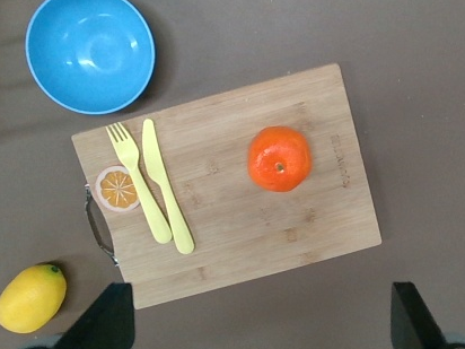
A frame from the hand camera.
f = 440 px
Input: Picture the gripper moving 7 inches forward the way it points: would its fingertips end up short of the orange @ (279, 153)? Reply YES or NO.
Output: YES
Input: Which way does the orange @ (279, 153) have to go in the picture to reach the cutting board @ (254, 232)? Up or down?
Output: down
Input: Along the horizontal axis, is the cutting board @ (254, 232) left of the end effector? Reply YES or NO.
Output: YES
